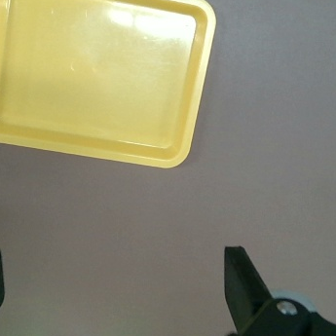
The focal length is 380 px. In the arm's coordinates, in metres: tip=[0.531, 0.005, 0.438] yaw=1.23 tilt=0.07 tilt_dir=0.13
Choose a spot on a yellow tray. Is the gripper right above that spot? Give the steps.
Yellow tray: at (92, 63)
Where the gripper would land: (120, 105)
Offset right in the picture ≈ -0.042 m
Offset up in the picture ≈ 0.067 m
Picture right, in the arm's axes = (cos(yaw), sin(yaw)) = (cos(1.23), sin(1.23)) = (0.334, 0.942)
Picture up, in the arm's axes = (-sin(yaw), cos(yaw)) = (-0.942, 0.334)
Move = offset right · picture right + offset up · picture up = -0.042 · (0.334, 0.942) + 0.067 · (-0.942, 0.334) = (-0.077, -0.017) m
New position = tip + move = (0.531, 0.005) + (-0.077, -0.017) = (0.454, -0.012) m
Distance to move = √((-0.077)² + (-0.017)²) = 0.079 m
Lined up (within 0.02 m)? 0.079 ≥ 0.02, so no
